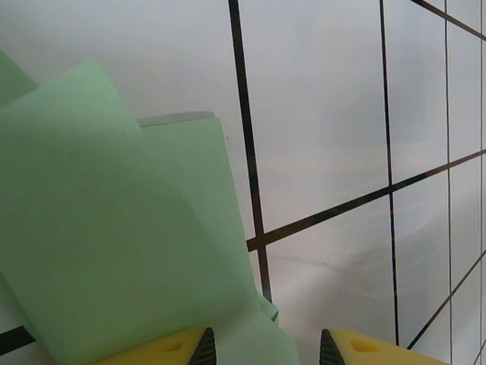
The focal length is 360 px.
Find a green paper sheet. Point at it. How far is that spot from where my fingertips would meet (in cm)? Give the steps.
Where the fingertips would meet: pixel (267, 344), depth ≈ 9.4 cm
Green paper sheet: pixel (106, 256), depth ≈ 7.6 cm
Ahead = object depth - fingertip depth = 7.6 - 9.4 = -1.8 cm
Right of the fingertips ≈ -3.4 cm
Down from the fingertips ≈ -2.5 cm
Straight-line distance = sqrt(ahead^2 + right^2 + down^2) = sqrt((-1.8)^2 + (-3.4)^2 + (-2.5)^2) = 4.6 cm
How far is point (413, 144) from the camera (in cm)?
20.9
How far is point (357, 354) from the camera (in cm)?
7.4
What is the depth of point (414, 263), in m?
0.218
